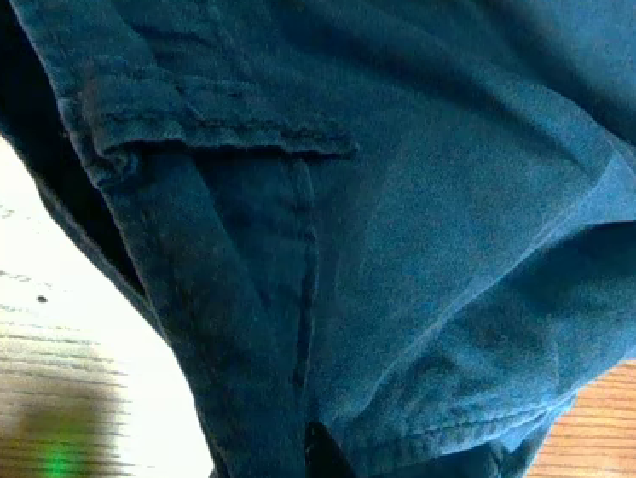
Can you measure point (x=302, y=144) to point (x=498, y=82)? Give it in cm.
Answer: 7.5
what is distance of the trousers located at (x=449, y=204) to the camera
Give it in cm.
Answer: 19.3
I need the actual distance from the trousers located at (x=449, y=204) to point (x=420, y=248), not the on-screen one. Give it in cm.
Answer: 1.9
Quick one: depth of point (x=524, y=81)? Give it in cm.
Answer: 20.2
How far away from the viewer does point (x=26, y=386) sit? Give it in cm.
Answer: 21.4
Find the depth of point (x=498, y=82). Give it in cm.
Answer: 19.7
